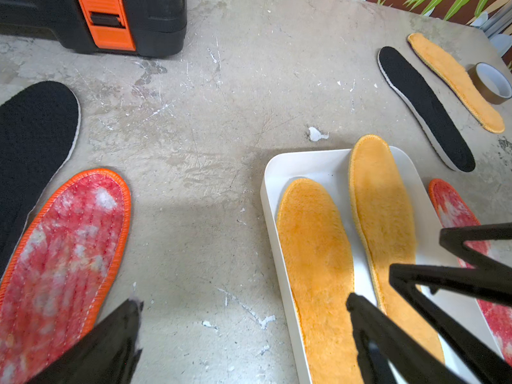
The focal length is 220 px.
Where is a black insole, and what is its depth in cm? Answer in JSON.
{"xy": [405, 79], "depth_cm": 36.9}
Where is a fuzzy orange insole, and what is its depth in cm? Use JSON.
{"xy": [382, 208], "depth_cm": 23.1}
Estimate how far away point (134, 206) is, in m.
0.20
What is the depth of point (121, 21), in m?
0.21
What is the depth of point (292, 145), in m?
0.27
